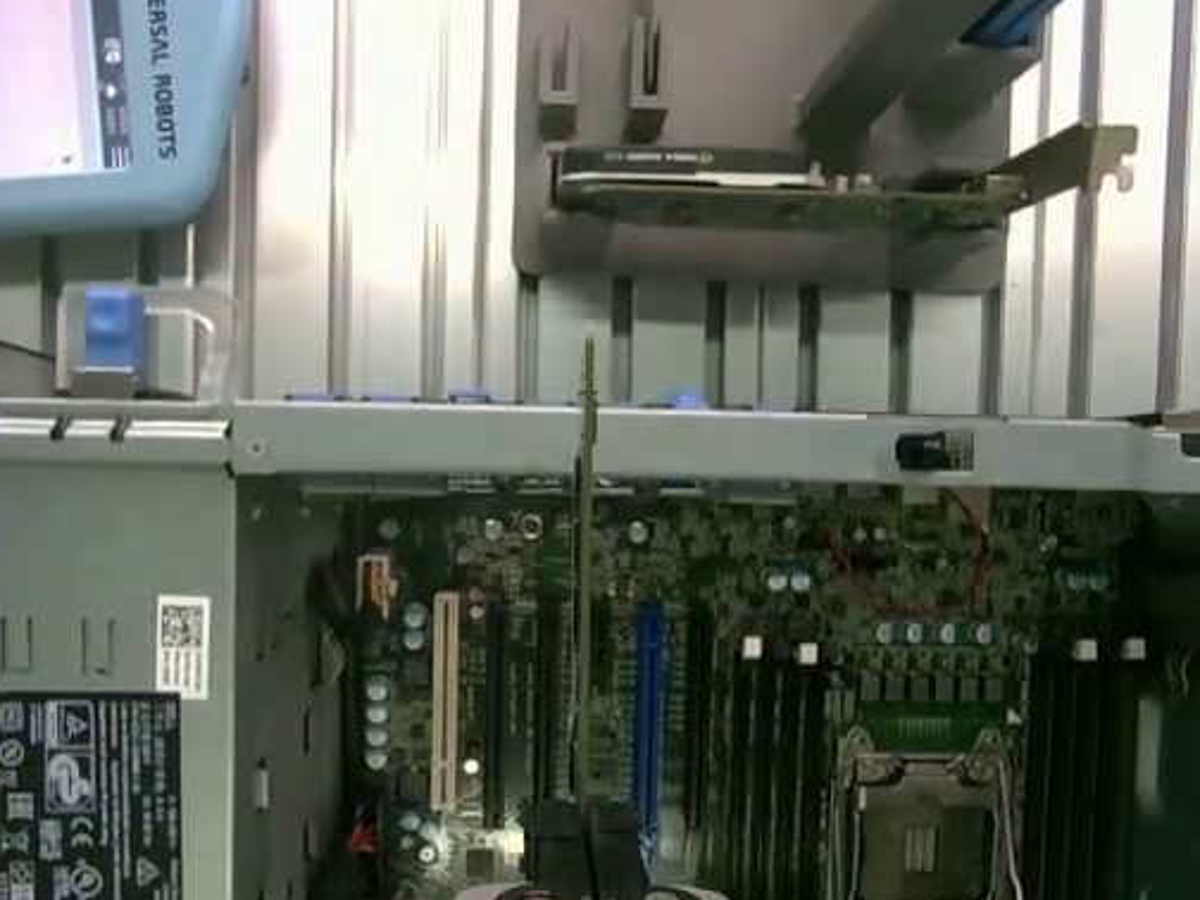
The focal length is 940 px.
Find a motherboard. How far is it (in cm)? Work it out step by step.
Position in the image: (794, 677)
Opposite edges: (357, 702), (1030, 724)
Size in pixels = √((1030 − 357)² + (724 − 702)²) = 673 px
Actual size ≈ 27.7 cm
Distance = focal length × actual size ÷ size in pixels = 940 × 27.7 ÷ 673 = 38.7 cm
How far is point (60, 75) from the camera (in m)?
0.350
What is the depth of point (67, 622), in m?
0.230
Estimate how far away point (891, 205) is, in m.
0.326
